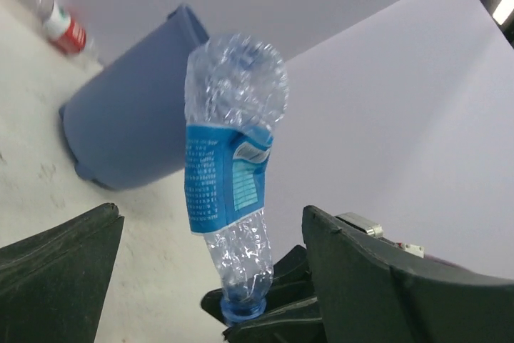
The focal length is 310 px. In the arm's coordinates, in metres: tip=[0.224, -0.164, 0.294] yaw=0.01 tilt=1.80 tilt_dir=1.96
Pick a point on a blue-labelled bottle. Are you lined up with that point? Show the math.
Blue-labelled bottle: pixel (235, 86)
Where the gripper would land, going straight down: left of the image
Offset right in the image ≈ -0.034 m, after correcting for the viewing angle (in raw pixels, the point is right of the landing spot)
Offset up in the image ≈ 0.057 m
Image right, in the arm's axes = (cos(yaw), sin(yaw)) = (cos(0.01), sin(0.01)) = (1.000, 0.010)
Image up, in the arm's axes = (-sin(yaw), cos(yaw)) = (-0.010, 1.000)
Move = offset right × image right + offset up × image up = -0.034 × (1.000, 0.010) + 0.057 × (-0.010, 1.000) = (-0.035, 0.057) m
Goal = tip + move = (0.224, -0.164) + (-0.035, 0.057) = (0.189, -0.107) m
Length of the move = √((-0.035)² + 0.057²) = 0.067 m
Lined up (within 0.02 m)? 0.067 ≥ 0.02, so no
